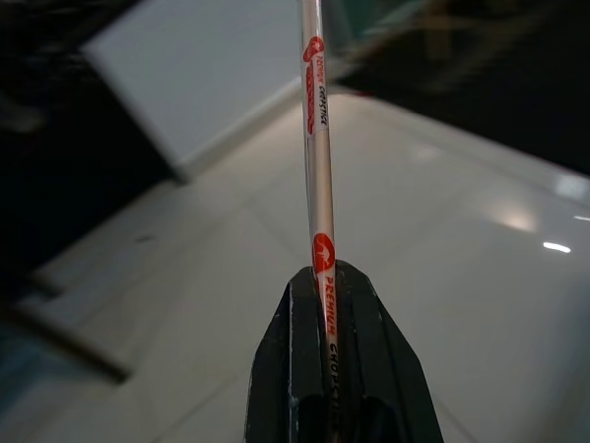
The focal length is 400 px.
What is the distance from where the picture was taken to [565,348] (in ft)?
2.649

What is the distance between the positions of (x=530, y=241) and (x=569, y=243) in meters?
0.074

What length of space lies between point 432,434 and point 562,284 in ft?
3.107

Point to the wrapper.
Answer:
[316,155]

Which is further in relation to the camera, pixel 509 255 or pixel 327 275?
pixel 509 255

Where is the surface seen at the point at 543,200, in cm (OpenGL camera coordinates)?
(57.3, 4.9, -93.1)

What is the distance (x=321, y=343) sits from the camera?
7.7cm

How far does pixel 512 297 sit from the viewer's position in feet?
2.797

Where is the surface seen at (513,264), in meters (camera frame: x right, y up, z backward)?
(0.476, -0.094, -0.879)

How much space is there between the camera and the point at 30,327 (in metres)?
0.873

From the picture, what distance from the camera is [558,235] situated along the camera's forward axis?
34.60 inches

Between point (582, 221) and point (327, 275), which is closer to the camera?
point (327, 275)

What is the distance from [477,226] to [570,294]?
228 mm

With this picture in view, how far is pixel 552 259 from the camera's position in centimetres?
86.2

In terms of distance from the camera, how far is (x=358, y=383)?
0.069m

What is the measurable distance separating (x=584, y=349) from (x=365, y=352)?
0.947 meters

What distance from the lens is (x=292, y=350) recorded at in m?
0.074
